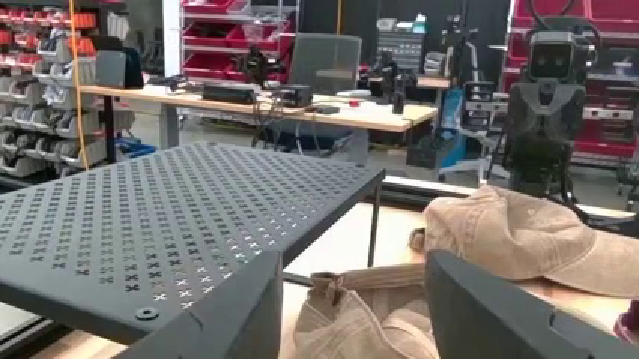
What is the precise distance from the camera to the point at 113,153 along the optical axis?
3.121 metres

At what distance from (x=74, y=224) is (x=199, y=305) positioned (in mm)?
255

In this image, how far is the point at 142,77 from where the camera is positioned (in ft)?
9.501

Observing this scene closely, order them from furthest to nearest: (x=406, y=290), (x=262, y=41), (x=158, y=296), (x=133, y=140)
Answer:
1. (x=262, y=41)
2. (x=133, y=140)
3. (x=406, y=290)
4. (x=158, y=296)

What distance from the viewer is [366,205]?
0.796 metres

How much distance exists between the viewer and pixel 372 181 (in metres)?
0.440

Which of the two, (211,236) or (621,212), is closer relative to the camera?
(211,236)

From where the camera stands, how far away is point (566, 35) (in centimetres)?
54.9

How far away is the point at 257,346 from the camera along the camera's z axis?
78 millimetres

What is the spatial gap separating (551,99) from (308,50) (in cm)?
330.1

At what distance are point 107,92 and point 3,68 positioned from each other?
103.1cm

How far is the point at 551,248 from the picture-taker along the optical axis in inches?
21.52

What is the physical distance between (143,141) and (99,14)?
1.356 metres

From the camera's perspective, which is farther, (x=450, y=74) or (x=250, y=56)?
(x=450, y=74)

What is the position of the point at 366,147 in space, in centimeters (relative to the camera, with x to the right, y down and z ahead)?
(25.7, -17.4, 271.9)

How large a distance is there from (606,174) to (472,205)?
189.53 inches

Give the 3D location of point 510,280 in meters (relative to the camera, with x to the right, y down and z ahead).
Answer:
(0.217, 0.115, 0.553)

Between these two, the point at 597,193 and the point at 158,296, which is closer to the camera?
the point at 158,296

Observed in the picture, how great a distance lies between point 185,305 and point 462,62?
16.554 ft

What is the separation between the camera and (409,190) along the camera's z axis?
32.93 inches

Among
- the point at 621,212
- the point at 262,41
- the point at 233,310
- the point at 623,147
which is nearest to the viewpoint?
the point at 233,310

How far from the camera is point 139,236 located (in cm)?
28.5

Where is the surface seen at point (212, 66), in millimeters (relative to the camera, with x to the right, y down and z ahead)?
(-1186, -1247, 5410)
